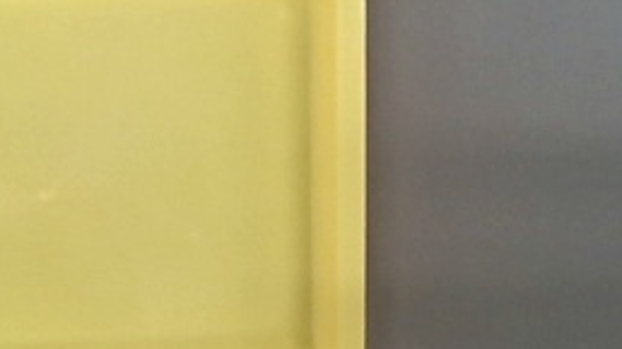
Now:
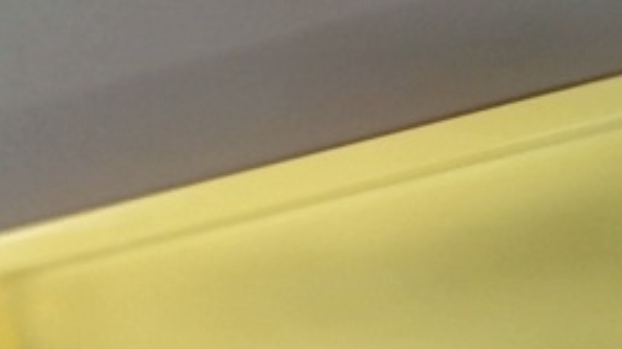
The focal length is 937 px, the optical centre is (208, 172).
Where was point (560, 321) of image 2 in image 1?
[165, 119]
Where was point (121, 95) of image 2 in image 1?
out of view
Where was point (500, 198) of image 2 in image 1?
[137, 18]
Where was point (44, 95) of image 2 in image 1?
out of view
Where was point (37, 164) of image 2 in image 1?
out of view
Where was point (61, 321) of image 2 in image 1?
out of view
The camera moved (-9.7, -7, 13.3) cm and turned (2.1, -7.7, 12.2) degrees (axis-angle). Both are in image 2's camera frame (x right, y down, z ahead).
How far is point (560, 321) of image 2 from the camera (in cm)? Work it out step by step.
Match in image 1: (165, 119)
Lens distortion: small
With the camera's turn undone = (165, 119) rotated by (-2.1, 7.7, -12.2) degrees = (284, 150)
Disparity in x = 284 − 560 = -276 px
Pixels from centre = 284 − 208 = 76 px
Depth = (focal length × move right − pixels from centre × move ahead) ÷ disparity = (937 × (-9.7) − 76 × 13.3) ÷ (-276) = (-9088.9 − 1010.8) ÷ (-276) = -10099.7 ÷ (-276) = 36.6 cm
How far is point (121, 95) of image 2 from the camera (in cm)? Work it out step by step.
Match in image 1: out of view, so can't triangulate
Estimated depth ≈ 35.8 cm
